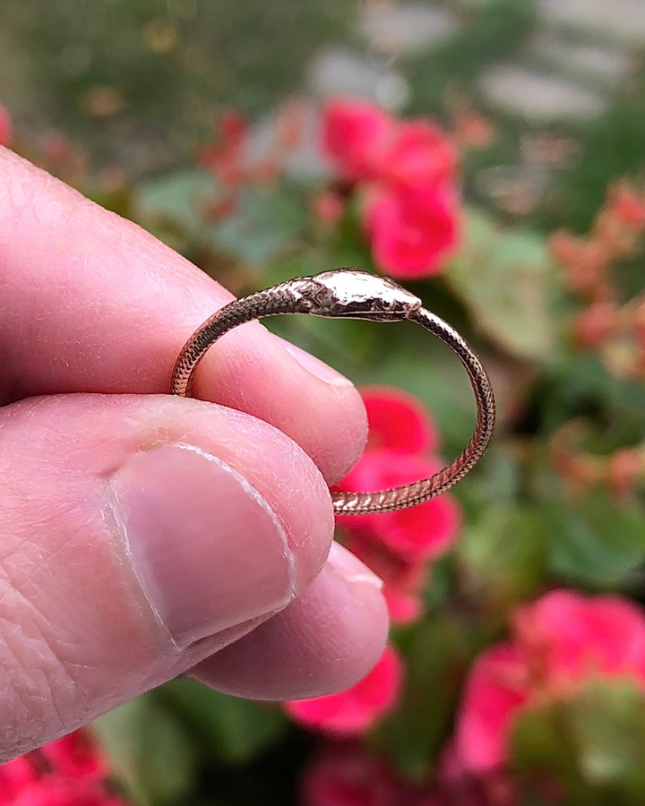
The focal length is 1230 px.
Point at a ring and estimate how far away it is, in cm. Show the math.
Pixel: (355, 306)
Edge pixels: (250, 295), (486, 446)
Span in pixels = sqrt((486 - 250)**2 + (446 - 295)**2) = 280 px
Actual span ~ 1.8 cm
Depth = focal length * actual span / span in pixels = 1230 * 1.8 / 280 = 7.9 cm
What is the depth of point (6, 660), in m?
0.073
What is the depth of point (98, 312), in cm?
8.6
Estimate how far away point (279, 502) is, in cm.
7.7
